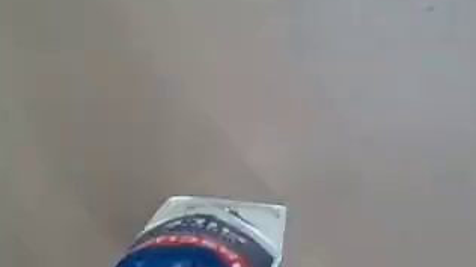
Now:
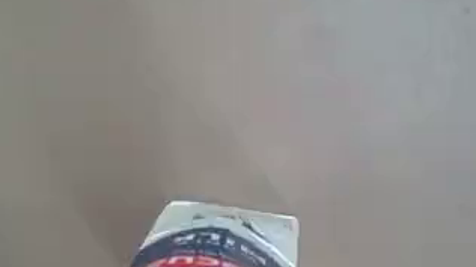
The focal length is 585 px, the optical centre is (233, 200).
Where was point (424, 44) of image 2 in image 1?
[392, 42]
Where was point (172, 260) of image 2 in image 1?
[159, 239]
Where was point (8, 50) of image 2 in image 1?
[16, 68]
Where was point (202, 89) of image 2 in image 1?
[192, 94]
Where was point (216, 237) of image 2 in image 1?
[200, 221]
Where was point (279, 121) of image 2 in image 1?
[264, 119]
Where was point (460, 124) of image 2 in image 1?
[430, 113]
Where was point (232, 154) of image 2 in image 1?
[223, 152]
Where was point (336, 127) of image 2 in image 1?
[316, 122]
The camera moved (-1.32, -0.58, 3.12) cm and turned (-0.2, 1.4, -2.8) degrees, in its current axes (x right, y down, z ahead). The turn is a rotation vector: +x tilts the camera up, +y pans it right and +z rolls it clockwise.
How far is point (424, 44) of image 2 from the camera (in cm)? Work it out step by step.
Match in image 1: (392, 42)
Lens distortion: small
Corrected for the turn = (392, 42) rotated by (0.2, -1.4, 2.8) degrees = (384, 48)
Parallax in x = 384 − 424 = -40 px
Pixels from centre = 384 − 233 = 151 px
Depth = (focal length × move right − pixels from centre × move ahead) ÷ parallax = (585 × (-1.32) − 151 × 3.12) ÷ (-40) = (-772.2 − 471.12) ÷ (-40) = -1243.32 ÷ (-40) = 31.1 cm
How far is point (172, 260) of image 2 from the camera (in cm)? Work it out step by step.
Match in image 1: (159, 239)
Lens distortion: small
Corrected for the turn = (159, 239) rotated by (0.2, -1.4, 2.8) degrees = (143, 233)
Parallax in x = 143 − 172 = -29 px
Pixels from centre = 143 − 233 = -90 px
Depth = (focal length × move right − pixels from centre × move ahead) ÷ parallax = (585 × (-1.32) − (-90) × 3.12) ÷ (-29) = (-772.2 − (-280.8)) ÷ (-29) = -491.4 ÷ (-29) = 16.9 cm
